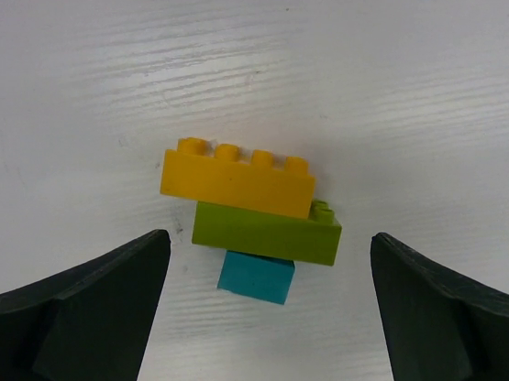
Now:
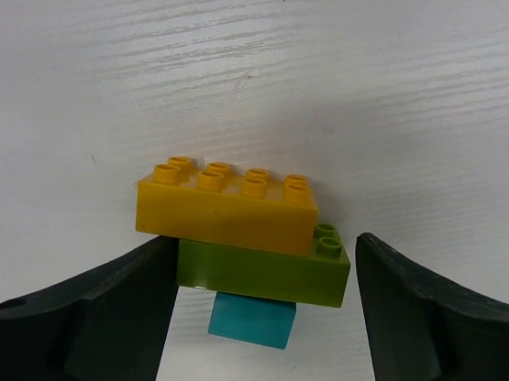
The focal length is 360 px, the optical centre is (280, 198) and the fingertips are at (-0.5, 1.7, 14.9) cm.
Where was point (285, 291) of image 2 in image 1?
[285, 250]
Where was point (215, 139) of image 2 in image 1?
[227, 124]
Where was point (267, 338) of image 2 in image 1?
[268, 293]
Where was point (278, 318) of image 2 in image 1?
[279, 275]
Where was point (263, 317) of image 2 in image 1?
[266, 274]
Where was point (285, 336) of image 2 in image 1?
[285, 291]
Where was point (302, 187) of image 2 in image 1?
[303, 162]
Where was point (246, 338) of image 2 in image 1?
[250, 293]
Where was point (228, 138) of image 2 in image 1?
[239, 123]
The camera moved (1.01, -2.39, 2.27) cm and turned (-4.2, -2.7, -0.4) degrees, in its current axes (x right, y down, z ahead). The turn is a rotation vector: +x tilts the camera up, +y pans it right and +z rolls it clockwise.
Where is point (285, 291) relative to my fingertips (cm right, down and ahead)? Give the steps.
In image 1: (285, 250)
Lens distortion: small
Corrected for the turn = (285, 250) rotated by (4.2, 2.7, 0.4) degrees = (302, 223)
Parallax in y = 223 - 291 = -68 px
Pixels from centre = 223 - 198 = 25 px
Depth = (focal length × move down - pixels from centre × move ahead) / parallax = (360 × (-2.39) - 25 × 2.27) / (-68) = (-860.4 - 56.75) / (-68) = -917.15 / (-68) = 13.5 cm
Right of the camera = (x - centre x) × depth / focal length = (285 - 280) × 13.5 / 360 = 0.2 cm
Down from the camera = (y - centre y) × depth / focal length = (291 - 198) × 13.5 / 360 = 3.5 cm
Offset = (right, down, depth) - fingertips = (0.2, 3.5, 13.5) - (-0.5, 1.7, 14.9) = (0.7, 1.8, -1.4) cm
If I closed now, would that point be between the fingertips? yes
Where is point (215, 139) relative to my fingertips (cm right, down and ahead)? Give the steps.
In image 1: (227, 124)
Lens distortion: small
Corrected for the turn = (227, 124) rotated by (4.2, 2.7, 0.4) degrees = (244, 96)
Parallax in y = 96 - 139 = -43 px
Pixels from centre = 96 - 198 = -102 px
Depth = (focal length × move down - pixels from centre × move ahead) / parallax = (360 × (-2.39) - (-102) × 2.27) / (-43) = (-860.4 - (-231.54)) / (-43) = -628.86 / (-43) = 14.6 cm
Right of the camera = (x - centre x) × depth / focal length = (215 - 280) × 14.6 / 360 = -2.6 cm
Down from the camera = (y - centre y) × depth / focal length = (139 - 198) × 14.6 / 360 = -2.4 cm
Offset = (right, down, depth) - fingertips = (-2.6, -2.4, 14.6) - (-0.5, 1.7, 14.9) = (-2.1, -4.1, -0.3) cm
If I closed now, would that point be between the fingertips? no
